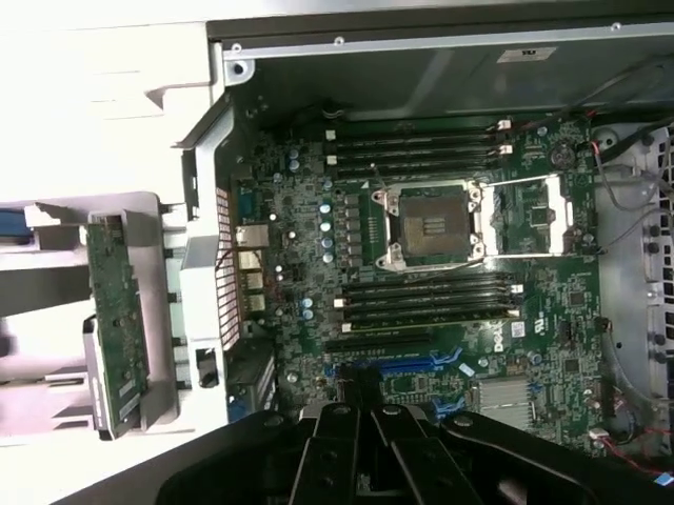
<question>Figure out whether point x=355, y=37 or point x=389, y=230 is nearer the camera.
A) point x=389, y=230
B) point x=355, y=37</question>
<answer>B)</answer>
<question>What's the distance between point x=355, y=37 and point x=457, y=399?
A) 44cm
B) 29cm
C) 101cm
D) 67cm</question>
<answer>B)</answer>
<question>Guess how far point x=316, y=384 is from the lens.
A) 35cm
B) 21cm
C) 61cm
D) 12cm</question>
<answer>A)</answer>
